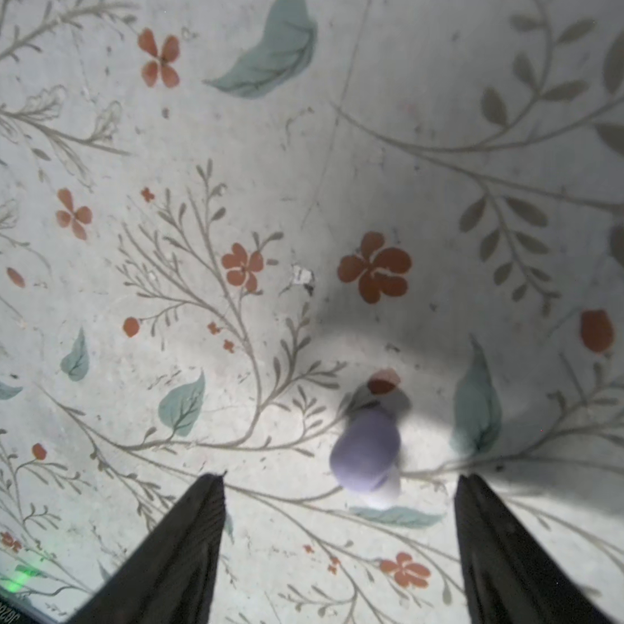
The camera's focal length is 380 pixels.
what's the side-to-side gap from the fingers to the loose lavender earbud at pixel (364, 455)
5 mm to the right
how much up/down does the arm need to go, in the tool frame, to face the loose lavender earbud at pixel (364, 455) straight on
6 mm up
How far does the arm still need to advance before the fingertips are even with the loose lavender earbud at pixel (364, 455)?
about 7 mm
